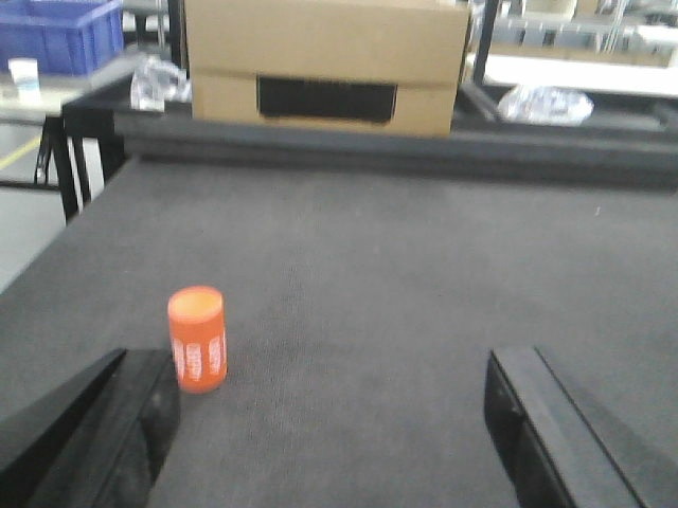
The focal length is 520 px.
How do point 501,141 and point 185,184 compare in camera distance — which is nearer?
point 185,184

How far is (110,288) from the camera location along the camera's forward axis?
0.599 meters

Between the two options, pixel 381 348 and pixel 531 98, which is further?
pixel 531 98

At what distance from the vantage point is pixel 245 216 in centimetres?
77.3

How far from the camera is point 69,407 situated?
88mm

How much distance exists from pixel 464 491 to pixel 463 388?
10.9cm

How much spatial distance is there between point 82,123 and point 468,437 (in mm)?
1171

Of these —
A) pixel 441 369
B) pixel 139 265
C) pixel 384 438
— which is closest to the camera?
pixel 384 438

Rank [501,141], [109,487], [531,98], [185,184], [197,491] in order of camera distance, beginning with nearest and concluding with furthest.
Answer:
[109,487] < [197,491] < [185,184] < [501,141] < [531,98]

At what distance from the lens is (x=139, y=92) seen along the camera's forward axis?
1.334 metres

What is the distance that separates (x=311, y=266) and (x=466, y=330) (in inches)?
8.07

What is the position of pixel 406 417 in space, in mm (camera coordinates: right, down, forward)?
(69, 163, 462)

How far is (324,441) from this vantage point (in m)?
0.432

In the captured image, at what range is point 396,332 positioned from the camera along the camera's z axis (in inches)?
22.11

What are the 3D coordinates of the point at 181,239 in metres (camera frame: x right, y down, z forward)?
(-0.195, 0.011, 0.702)

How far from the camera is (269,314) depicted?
57.2 cm

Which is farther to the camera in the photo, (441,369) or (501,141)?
(501,141)

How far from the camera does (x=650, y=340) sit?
58.4cm

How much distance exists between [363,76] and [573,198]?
1.370ft

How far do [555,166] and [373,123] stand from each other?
33.8 centimetres

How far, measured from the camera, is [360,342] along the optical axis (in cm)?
54.3

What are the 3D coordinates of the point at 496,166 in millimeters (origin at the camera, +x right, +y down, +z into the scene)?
(304, -117, 950)

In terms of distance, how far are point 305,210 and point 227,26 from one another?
324 mm
